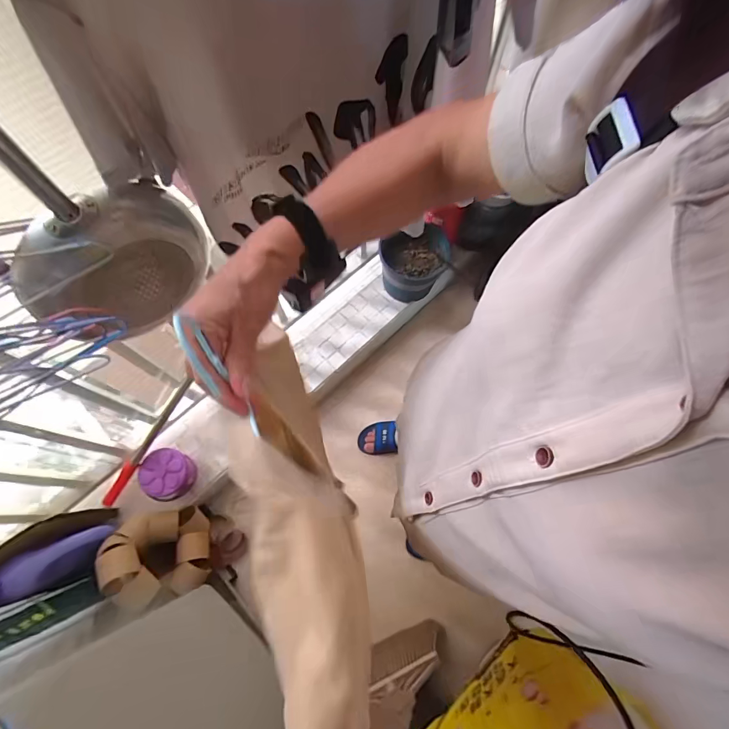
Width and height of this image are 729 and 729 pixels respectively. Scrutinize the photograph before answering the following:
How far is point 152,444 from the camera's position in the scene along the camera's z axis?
1.121 meters

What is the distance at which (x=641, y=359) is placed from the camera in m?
0.174

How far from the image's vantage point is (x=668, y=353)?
16.5cm

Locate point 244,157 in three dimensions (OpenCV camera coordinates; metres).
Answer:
(-0.189, -0.326, 0.601)

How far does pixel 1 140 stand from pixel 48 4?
5.45 inches

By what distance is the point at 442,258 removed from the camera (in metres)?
1.467

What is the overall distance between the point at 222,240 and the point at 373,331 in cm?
79.7

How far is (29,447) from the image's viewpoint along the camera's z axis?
774 millimetres

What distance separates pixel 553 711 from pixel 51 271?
0.962 metres

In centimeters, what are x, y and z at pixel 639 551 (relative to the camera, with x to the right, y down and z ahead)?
(12.7, 8.6, 17.6)

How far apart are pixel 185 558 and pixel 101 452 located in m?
0.361

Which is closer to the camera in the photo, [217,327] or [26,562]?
[217,327]

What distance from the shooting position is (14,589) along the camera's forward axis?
82.6 centimetres

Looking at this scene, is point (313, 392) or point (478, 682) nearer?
point (478, 682)

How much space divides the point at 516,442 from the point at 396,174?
0.778 feet

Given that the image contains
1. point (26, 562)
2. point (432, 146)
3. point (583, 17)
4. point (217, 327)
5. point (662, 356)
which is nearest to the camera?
point (662, 356)

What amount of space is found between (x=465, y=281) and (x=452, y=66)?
112.8 cm

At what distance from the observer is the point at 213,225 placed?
0.637m

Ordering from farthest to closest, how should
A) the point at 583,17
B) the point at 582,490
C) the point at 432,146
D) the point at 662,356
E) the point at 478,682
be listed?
the point at 583,17 → the point at 478,682 → the point at 432,146 → the point at 582,490 → the point at 662,356

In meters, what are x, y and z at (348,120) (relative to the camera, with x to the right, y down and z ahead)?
(-0.025, -0.388, 0.605)

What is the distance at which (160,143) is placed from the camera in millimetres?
521

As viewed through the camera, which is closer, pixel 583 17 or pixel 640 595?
pixel 640 595

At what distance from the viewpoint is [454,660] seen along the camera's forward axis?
1.062m
